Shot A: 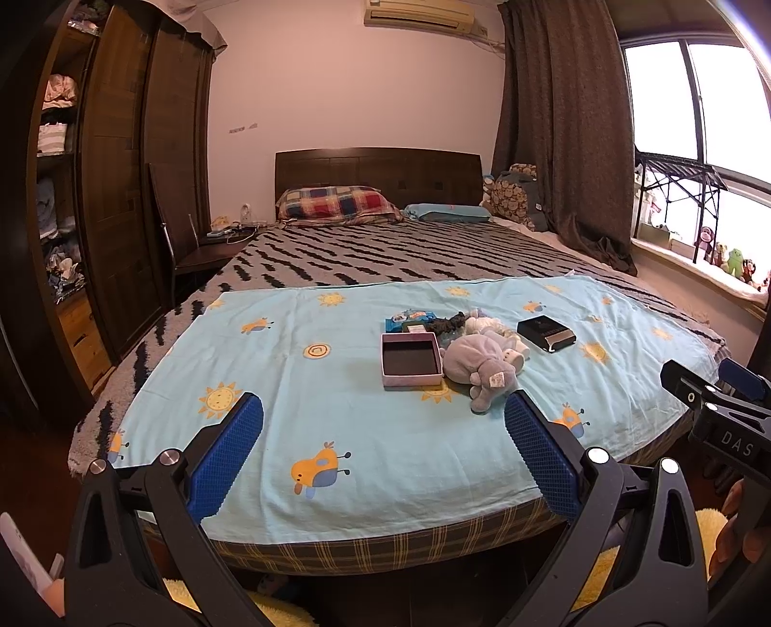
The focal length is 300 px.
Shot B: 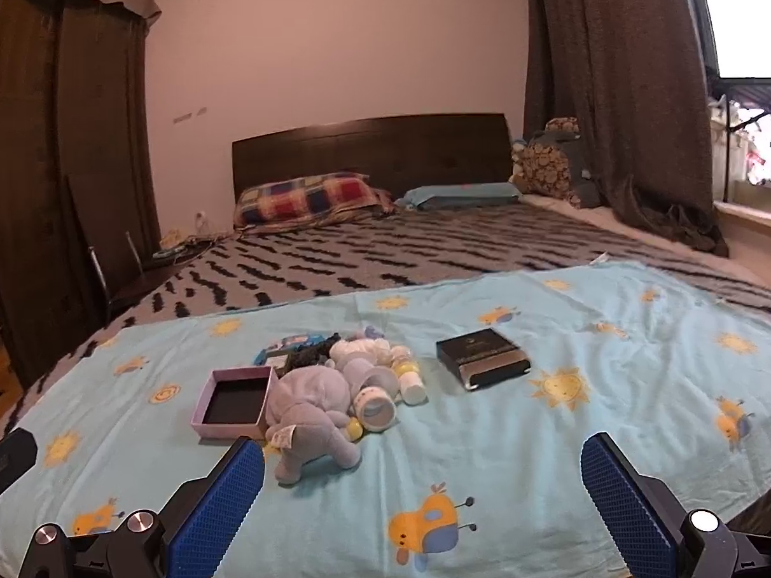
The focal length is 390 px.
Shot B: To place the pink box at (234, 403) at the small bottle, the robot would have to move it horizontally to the right in the image.
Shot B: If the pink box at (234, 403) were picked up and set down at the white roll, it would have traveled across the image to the right.
